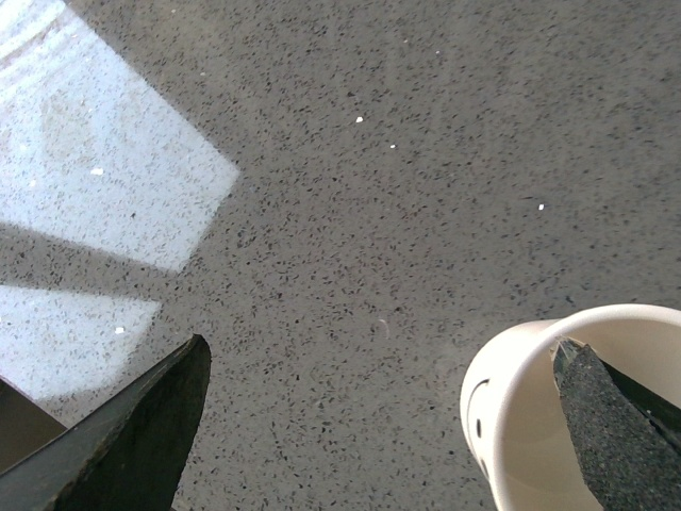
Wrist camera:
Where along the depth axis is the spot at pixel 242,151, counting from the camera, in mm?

249 millimetres

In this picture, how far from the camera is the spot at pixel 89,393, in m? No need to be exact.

0.23 metres

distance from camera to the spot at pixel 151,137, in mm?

261 millimetres

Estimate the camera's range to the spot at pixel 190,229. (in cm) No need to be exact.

24 centimetres

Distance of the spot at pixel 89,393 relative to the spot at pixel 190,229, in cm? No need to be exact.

10 centimetres

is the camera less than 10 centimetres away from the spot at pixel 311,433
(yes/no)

no

